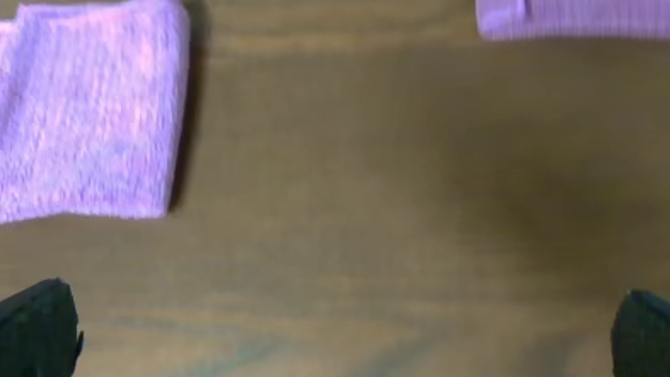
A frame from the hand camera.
| the purple cloth at (63,149) from gripper fingertips | 30.6 centimetres |
